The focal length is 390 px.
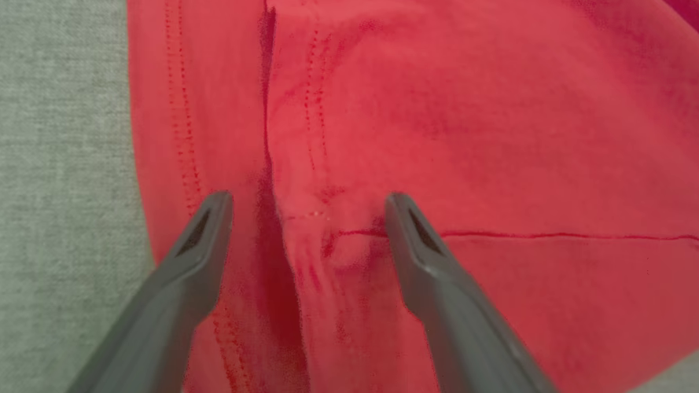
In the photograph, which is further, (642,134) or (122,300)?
(642,134)

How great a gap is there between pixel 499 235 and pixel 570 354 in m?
0.048

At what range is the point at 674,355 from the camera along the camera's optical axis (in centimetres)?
16.2

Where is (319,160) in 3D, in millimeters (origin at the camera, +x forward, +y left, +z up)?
(121, 9, 11)

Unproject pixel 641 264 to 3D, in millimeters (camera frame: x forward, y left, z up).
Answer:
(160, -112, -26)

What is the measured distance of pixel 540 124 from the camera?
0.505ft

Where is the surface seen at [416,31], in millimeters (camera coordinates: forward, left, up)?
(145, -25, 62)

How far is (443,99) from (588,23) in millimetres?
91

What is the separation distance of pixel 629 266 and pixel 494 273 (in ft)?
0.200

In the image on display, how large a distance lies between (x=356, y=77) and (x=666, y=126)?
0.143 meters

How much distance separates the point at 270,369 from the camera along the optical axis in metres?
0.105

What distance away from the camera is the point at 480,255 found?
0.136 metres

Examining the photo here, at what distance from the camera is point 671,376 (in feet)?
0.543

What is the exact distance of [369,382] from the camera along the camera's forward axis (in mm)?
113

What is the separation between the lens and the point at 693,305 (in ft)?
0.546

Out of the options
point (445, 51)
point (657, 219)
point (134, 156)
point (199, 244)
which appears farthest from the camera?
point (657, 219)

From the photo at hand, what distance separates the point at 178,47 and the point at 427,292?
10.5 centimetres

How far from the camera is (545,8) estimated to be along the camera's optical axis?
0.173 m

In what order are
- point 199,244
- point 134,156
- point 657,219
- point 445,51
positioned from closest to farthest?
point 199,244, point 134,156, point 445,51, point 657,219

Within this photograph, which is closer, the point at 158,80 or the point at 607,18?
the point at 158,80

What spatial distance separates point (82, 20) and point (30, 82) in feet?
0.089

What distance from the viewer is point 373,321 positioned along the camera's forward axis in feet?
0.384
